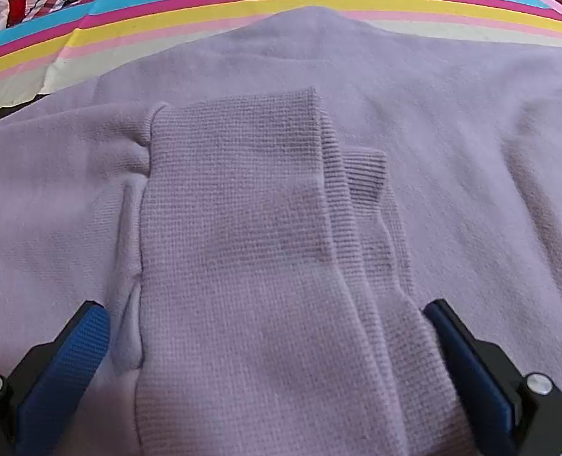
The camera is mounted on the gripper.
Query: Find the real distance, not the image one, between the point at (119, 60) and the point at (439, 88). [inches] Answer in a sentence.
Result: The point at (119, 60) and the point at (439, 88) are 8.4 in apart.
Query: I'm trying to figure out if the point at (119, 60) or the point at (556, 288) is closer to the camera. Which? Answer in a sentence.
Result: From the camera's viewpoint, the closer of the point at (119, 60) and the point at (556, 288) is the point at (556, 288).
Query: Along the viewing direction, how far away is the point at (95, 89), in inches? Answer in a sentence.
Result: Relative to the camera, the point at (95, 89) sits at a depth of 6.9 in.
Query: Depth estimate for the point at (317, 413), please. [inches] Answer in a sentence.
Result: Relative to the camera, the point at (317, 413) sits at a depth of 3.1 in.
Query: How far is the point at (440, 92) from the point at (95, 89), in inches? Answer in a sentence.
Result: The distance from the point at (440, 92) to the point at (95, 89) is 7.3 in.
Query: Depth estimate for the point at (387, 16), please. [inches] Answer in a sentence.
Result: From the viewpoint of this photo, the point at (387, 16) is 10.8 in away.
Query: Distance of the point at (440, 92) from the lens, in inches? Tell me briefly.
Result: The point at (440, 92) is at a depth of 6.8 in.
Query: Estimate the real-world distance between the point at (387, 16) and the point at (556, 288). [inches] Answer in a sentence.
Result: distance from the point at (387, 16) to the point at (556, 288) is roughly 10.3 in
